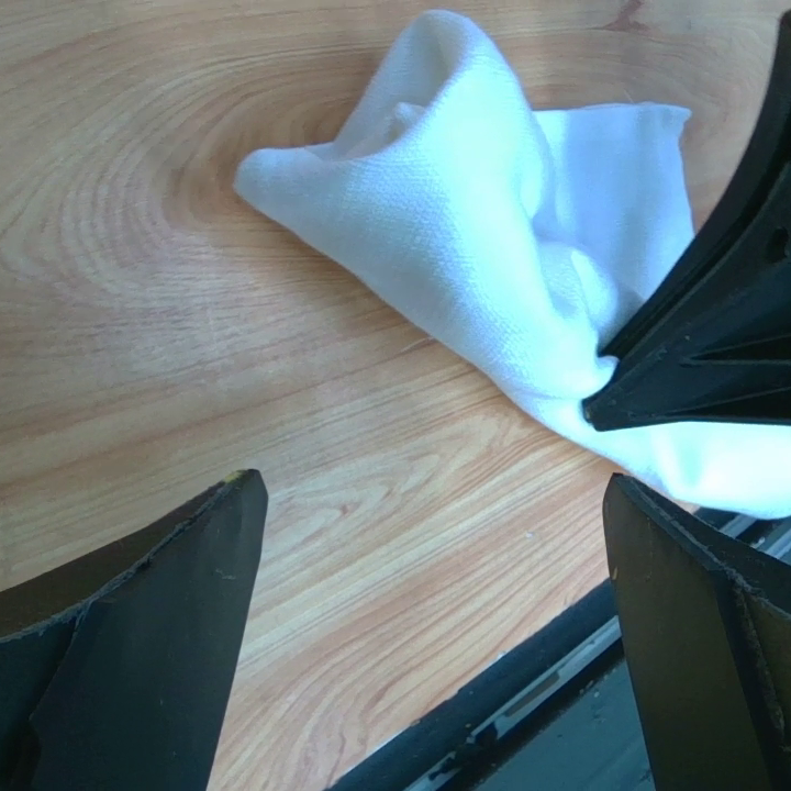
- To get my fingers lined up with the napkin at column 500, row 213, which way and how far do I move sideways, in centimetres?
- Right 1.5 centimetres.
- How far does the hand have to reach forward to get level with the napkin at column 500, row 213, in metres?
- Approx. 0.063 metres.
